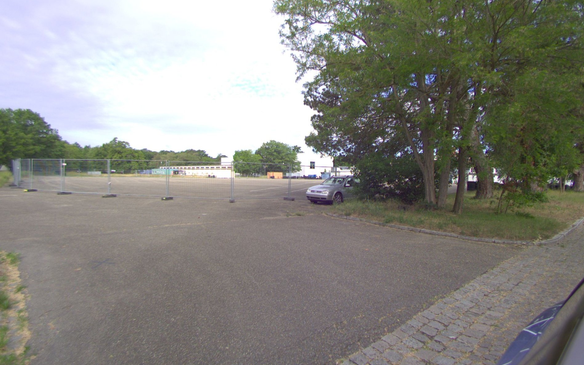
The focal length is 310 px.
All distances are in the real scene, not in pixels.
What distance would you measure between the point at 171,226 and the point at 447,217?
27.8ft

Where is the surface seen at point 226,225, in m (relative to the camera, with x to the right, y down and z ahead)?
(-1.83, 1.16, 8.52)

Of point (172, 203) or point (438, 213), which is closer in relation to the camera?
point (438, 213)

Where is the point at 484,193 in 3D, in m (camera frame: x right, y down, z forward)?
(11.17, 0.62, 17.93)

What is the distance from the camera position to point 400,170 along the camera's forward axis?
1195 centimetres

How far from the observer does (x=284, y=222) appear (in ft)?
31.3

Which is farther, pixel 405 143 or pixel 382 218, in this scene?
pixel 405 143

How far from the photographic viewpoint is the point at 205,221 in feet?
30.5

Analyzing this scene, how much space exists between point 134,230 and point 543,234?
1058 centimetres

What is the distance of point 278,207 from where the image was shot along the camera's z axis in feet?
44.9

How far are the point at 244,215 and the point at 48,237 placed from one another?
18.1 ft

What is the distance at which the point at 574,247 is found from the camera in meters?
7.42

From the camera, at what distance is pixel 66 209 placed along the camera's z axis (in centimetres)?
1117

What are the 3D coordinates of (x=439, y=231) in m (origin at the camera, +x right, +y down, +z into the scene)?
(4.05, 1.30, 8.49)

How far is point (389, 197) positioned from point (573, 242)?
5.75 m

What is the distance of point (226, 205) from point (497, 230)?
997 cm

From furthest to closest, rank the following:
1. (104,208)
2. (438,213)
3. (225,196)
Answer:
(225,196), (104,208), (438,213)

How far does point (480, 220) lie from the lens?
30.2 feet

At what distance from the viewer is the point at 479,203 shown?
14617 millimetres

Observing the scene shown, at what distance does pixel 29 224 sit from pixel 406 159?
1391 centimetres

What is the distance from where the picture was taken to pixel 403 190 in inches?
495

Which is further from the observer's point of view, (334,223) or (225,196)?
(225,196)

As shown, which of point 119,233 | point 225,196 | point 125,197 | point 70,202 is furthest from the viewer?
point 225,196
